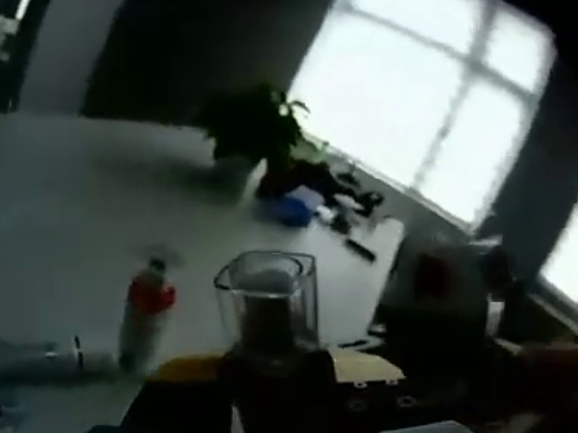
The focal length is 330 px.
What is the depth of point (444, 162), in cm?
200.1
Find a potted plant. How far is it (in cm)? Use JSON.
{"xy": [253, 127], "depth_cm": 97.8}
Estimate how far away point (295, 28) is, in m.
2.296
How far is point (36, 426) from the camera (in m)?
0.207
